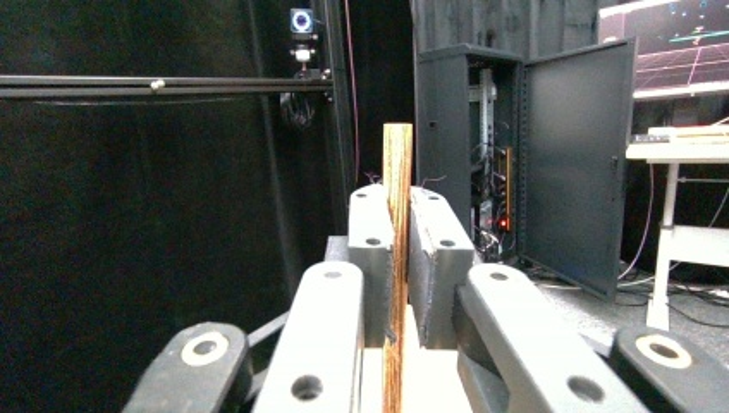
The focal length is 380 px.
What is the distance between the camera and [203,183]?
3.661ft

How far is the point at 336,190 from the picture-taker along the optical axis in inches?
58.02

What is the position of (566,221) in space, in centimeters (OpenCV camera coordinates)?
(88.9, 6.4, 162.7)

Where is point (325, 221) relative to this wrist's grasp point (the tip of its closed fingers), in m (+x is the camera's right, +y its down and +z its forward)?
(-0.159, 0.052, 1.391)

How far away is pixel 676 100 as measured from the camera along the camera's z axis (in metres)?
1.44

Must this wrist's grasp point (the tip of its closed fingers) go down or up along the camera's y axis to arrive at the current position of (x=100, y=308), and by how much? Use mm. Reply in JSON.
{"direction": "down", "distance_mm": 258}

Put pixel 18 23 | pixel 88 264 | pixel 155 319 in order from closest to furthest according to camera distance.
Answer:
1. pixel 18 23
2. pixel 88 264
3. pixel 155 319

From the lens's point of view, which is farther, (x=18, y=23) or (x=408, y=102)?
(x=408, y=102)

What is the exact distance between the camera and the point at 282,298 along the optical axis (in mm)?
1385

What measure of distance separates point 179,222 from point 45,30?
534 millimetres

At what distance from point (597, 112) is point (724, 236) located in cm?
65.3

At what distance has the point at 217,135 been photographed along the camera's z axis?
3.705 feet

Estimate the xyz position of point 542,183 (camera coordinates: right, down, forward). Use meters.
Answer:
(0.838, -0.109, 1.741)

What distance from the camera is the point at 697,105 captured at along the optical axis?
1415 mm

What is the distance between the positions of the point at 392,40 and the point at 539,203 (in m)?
1.06

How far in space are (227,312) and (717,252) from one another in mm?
1791

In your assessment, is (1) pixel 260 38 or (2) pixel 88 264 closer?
(2) pixel 88 264

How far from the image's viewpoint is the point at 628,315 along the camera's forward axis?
1558mm

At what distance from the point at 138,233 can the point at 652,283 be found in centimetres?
202.1

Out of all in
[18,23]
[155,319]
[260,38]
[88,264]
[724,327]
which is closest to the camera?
[18,23]

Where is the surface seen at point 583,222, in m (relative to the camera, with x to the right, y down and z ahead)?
(0.912, 0.068, 1.536)

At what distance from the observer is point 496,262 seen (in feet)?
5.94

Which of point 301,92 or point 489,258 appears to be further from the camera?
point 489,258

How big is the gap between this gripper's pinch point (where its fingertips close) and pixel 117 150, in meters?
1.05

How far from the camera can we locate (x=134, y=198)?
0.98 metres

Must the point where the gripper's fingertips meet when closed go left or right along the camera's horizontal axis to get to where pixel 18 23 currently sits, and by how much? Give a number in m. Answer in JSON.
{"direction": "left", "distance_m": 0.732}

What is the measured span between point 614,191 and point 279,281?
4.184 ft
